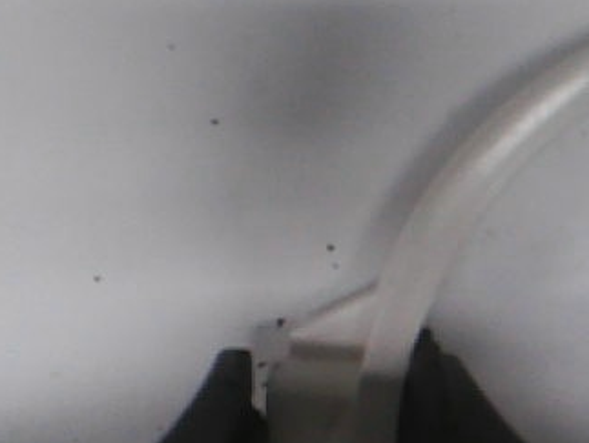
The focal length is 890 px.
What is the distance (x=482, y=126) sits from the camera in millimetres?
126

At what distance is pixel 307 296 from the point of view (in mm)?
134

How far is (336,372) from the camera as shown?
0.418 feet

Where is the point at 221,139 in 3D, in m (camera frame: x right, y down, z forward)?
(-0.011, -0.012, 0.133)

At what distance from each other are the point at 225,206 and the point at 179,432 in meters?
0.043

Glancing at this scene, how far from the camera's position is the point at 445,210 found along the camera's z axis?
0.123 meters

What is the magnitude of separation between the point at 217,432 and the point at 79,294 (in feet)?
0.151

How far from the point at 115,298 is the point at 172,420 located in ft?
0.067

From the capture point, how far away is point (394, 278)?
0.125 m

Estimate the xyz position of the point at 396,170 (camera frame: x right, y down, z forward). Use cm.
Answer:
(1.5, -0.8, 13.2)

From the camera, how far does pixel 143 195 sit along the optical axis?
0.135 meters

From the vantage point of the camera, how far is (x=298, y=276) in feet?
0.440

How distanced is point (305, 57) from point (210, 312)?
0.133 ft

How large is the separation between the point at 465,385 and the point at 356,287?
2.7 centimetres

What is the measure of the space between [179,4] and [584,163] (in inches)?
2.52

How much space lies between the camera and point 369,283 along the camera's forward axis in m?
0.133

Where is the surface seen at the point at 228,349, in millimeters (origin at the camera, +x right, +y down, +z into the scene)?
(-9, 18, 127)

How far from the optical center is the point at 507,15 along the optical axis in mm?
129
